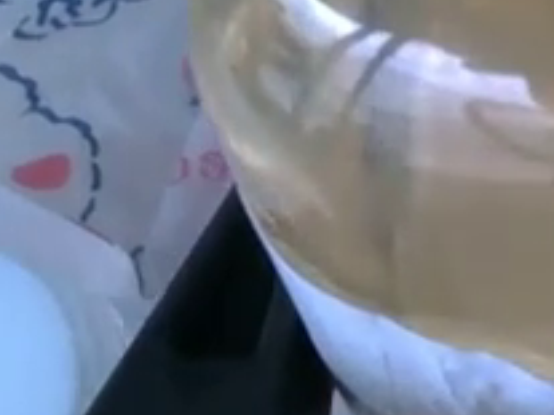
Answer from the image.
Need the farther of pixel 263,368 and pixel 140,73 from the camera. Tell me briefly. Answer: As for pixel 263,368 and pixel 140,73, the farther away is pixel 140,73.
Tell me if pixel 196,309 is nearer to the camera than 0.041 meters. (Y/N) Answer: N
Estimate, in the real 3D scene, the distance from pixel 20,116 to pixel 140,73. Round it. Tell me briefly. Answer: Straight-line distance, pixel 20,116 to pixel 140,73: 0.04 meters.
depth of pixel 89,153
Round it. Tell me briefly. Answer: The camera is separated from pixel 89,153 by 0.33 meters.
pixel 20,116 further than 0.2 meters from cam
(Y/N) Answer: Y
